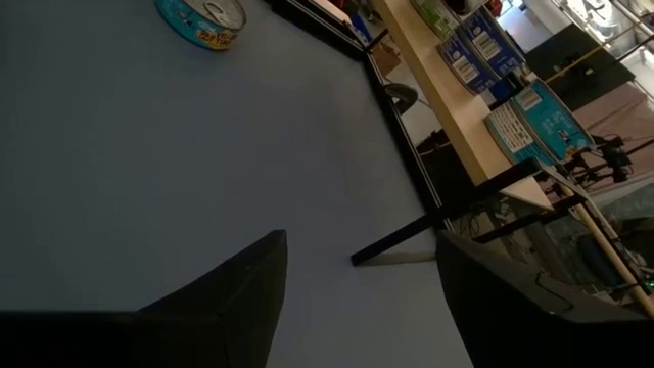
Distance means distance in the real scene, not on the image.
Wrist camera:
The Euclidean distance from the spot at pixel (155, 126) to the spot at pixel (423, 256) measures 330 mm.
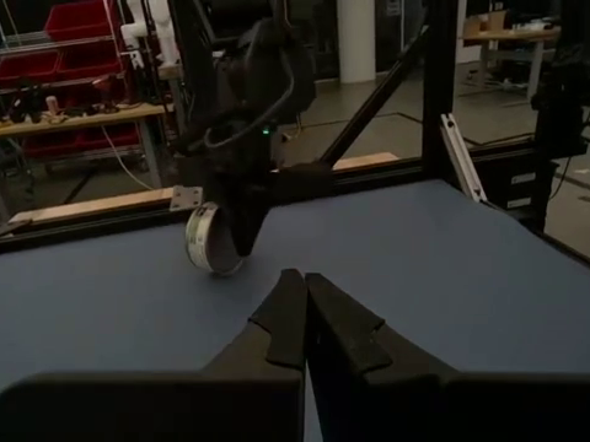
The Euclidean distance from the spot at pixel (21, 205) to the spot at pixel (220, 247) measures 3306 mm.
